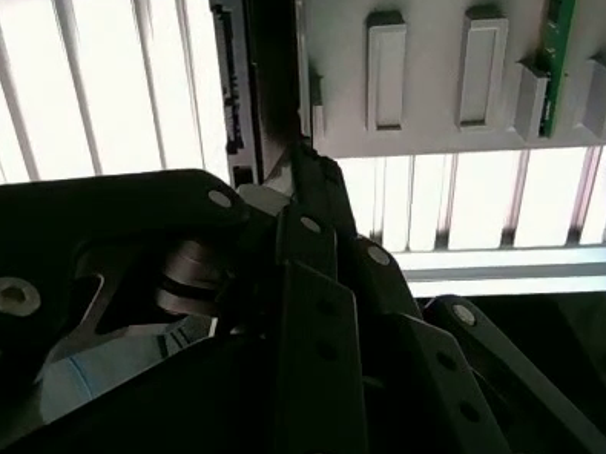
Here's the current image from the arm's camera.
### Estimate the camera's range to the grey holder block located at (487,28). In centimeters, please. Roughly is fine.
28

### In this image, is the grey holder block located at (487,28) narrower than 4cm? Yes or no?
Yes.

